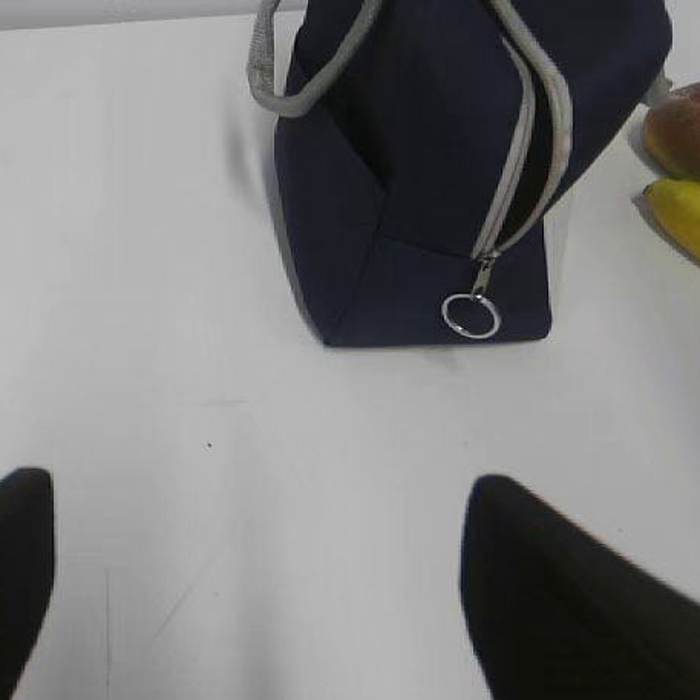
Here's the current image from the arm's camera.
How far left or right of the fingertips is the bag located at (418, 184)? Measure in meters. 0.075m right
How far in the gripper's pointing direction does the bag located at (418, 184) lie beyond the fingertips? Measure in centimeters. 25.6cm
